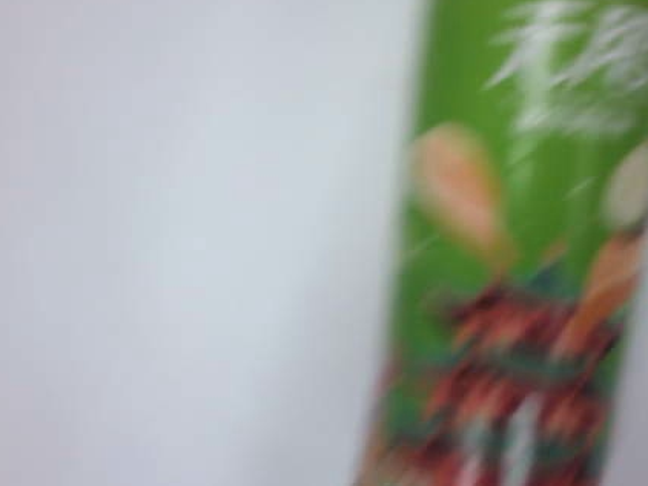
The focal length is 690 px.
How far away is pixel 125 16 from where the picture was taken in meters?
0.253

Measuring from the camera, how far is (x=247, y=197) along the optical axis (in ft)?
0.792

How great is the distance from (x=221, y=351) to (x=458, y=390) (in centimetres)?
11.3

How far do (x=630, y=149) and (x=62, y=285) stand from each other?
8.16 inches

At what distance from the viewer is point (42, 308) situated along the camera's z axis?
10.70 inches

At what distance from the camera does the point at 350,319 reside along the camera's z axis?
23.1 centimetres

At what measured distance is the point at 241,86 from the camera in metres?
0.240

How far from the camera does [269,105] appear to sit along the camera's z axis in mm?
237

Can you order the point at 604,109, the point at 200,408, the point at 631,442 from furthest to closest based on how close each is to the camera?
the point at 200,408, the point at 631,442, the point at 604,109

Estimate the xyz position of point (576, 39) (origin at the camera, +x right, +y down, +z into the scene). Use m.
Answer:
(0.051, -0.041, 0.139)

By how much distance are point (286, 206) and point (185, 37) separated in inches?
2.71

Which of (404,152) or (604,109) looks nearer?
(604,109)

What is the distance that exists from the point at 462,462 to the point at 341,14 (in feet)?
0.474

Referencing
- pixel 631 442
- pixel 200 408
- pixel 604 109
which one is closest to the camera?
pixel 604 109

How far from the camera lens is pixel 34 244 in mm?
271

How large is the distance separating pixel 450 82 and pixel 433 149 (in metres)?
0.015

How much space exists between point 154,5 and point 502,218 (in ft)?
0.523

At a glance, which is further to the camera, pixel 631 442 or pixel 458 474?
pixel 631 442

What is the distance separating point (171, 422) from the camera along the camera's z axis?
256mm

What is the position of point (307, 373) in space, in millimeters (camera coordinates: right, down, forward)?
(-5, 45, 238)

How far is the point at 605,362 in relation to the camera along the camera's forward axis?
15.7 centimetres

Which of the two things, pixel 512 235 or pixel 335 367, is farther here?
pixel 335 367

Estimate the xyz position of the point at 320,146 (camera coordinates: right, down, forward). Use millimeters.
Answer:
(-1, -32, 231)
